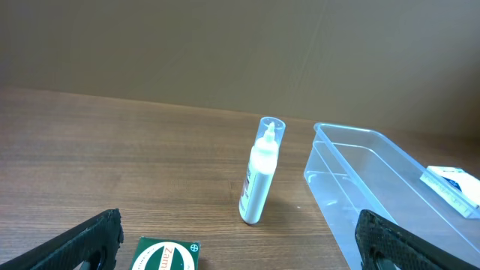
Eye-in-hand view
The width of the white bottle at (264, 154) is 3.0 cm.
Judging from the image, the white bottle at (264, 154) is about 13.9 cm long.
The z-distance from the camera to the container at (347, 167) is 29.4 cm.
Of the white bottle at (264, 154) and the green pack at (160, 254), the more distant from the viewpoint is the white bottle.
